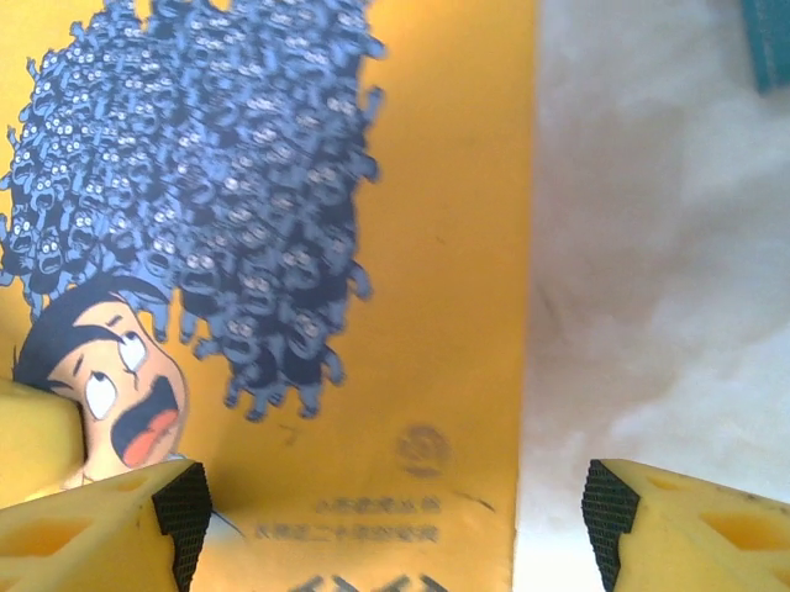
Q1. With respect to the TCP, which is closer, the teal notebook or the yellow book seen at (264, 197)? Format: JSON
A1. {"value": "yellow book"}

